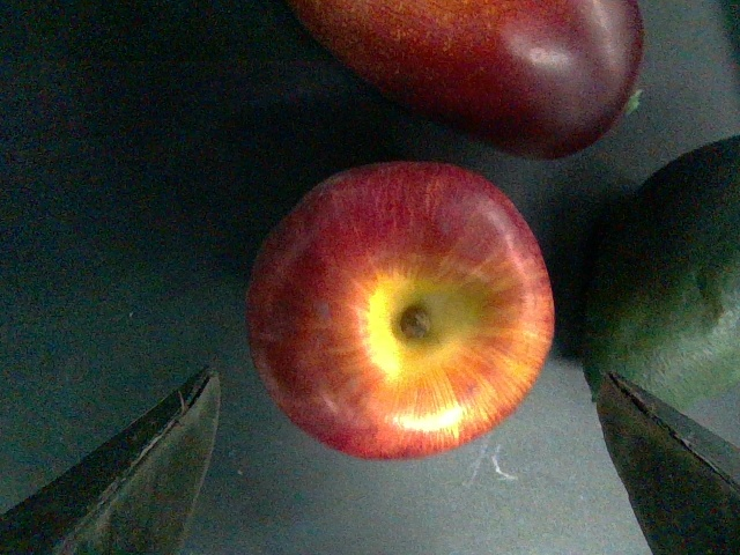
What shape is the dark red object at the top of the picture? It is a smooth, elongated oval with a rounded end.
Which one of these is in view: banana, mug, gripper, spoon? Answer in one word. Gripper
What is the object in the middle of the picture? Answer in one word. Apple
